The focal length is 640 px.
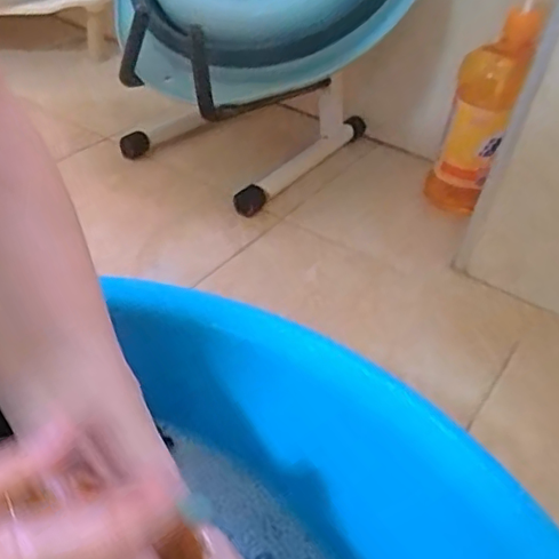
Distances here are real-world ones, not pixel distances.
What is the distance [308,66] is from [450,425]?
495 millimetres

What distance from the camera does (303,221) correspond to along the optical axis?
78.5 cm

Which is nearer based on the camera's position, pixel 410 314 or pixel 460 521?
pixel 460 521

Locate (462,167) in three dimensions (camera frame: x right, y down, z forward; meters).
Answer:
(0.225, -0.138, 0.809)

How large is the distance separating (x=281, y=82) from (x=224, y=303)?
399 mm

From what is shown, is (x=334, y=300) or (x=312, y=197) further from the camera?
(x=312, y=197)

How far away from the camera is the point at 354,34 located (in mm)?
704

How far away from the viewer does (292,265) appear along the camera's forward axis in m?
0.713

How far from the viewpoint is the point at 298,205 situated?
2.690ft

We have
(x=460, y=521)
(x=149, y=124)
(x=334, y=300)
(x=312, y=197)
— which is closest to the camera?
(x=460, y=521)

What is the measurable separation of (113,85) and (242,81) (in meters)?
0.477

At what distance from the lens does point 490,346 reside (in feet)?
2.106

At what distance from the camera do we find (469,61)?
0.779 meters

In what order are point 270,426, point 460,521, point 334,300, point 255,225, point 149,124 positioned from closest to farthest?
point 460,521 → point 270,426 → point 334,300 → point 255,225 → point 149,124

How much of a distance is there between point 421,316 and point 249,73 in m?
0.323

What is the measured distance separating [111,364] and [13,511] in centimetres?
9.3

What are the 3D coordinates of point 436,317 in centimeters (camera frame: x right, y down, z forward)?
(16.6, 4.1, 69.0)

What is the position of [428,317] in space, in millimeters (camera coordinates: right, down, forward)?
(156, 40, 685)

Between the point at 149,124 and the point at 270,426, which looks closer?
the point at 270,426

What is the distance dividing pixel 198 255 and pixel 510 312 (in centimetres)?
34.6

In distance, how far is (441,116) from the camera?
2.707 ft

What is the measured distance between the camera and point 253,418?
0.395 m

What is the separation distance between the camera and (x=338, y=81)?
89.2 centimetres
